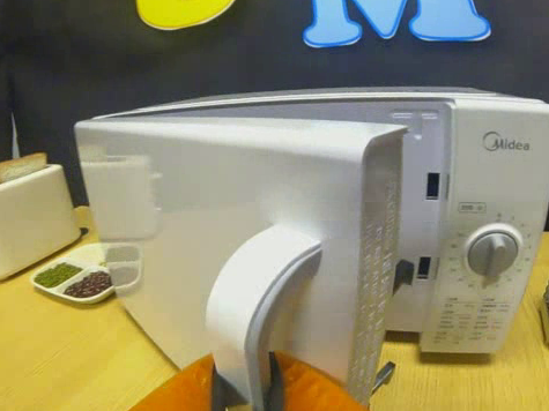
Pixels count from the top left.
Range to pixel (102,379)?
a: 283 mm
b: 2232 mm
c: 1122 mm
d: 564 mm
a
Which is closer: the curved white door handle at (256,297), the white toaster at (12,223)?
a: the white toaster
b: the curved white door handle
b
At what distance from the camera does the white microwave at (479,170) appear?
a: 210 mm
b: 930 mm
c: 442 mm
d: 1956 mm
a
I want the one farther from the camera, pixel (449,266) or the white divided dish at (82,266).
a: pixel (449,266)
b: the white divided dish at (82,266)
b
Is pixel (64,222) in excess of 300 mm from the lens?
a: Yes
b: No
a
